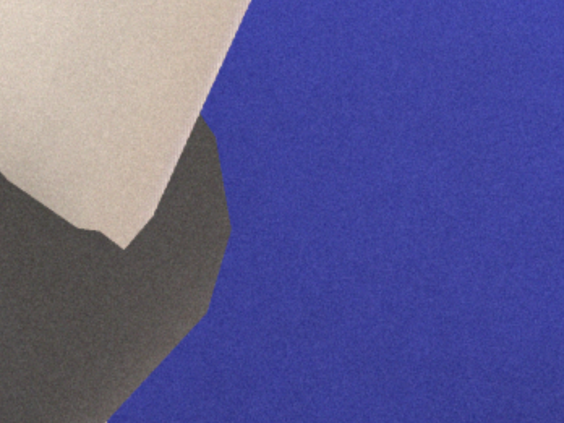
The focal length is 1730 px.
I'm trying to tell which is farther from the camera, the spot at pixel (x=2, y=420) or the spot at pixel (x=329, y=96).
spot at pixel (x=329, y=96)
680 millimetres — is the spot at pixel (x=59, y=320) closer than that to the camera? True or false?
true
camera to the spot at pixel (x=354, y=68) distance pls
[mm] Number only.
476
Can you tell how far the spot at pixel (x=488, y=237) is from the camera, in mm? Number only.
502
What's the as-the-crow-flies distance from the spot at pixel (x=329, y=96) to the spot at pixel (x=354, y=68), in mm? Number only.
10
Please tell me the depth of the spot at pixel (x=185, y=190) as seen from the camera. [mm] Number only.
332
